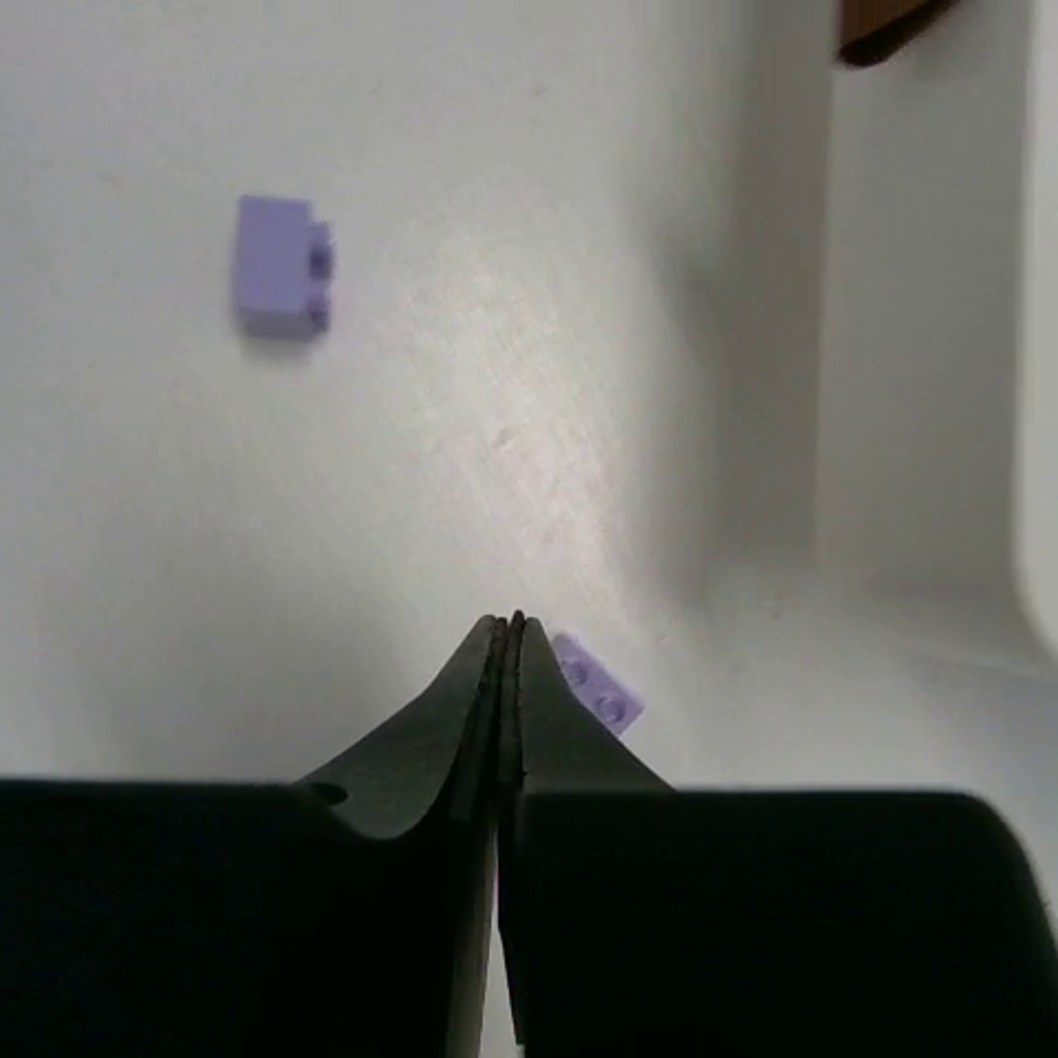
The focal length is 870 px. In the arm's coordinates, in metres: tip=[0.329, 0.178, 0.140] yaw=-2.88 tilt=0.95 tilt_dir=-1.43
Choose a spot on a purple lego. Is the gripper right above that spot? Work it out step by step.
Purple lego: at (283, 243)
Where the gripper would land: (459, 615)
Offset right in the picture ≈ -0.052 m
Offset up in the picture ≈ 0.103 m
Picture right, in the arm's axes = (cos(yaw), sin(yaw)) = (cos(-2.88), sin(-2.88)) = (-0.966, -0.259)
Picture up, in the arm's axes = (-sin(yaw), cos(yaw)) = (0.259, -0.966)
Move = offset right · picture right + offset up · picture up = -0.052 · (-0.966, -0.259) + 0.103 · (0.259, -0.966) = (0.077, -0.086) m
New position = tip + move = (0.329, 0.178) + (0.077, -0.086) = (0.406, 0.092) m
Distance to move = √(0.077² + (-0.086)²) = 0.115 m
Lined up (within 0.02 m)? 0.115 ≥ 0.02, so no
